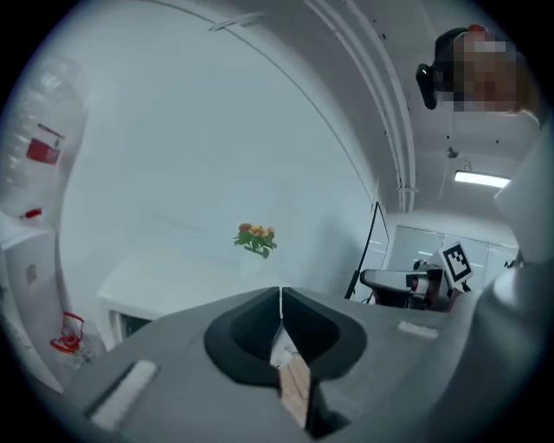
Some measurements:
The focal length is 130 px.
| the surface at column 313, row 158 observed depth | 81.2 cm |
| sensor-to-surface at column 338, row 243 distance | 116.3 cm |
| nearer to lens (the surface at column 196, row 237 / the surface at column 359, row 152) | the surface at column 196, row 237 |
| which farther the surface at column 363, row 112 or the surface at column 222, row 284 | the surface at column 363, row 112 |
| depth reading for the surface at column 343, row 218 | 115.3 cm |
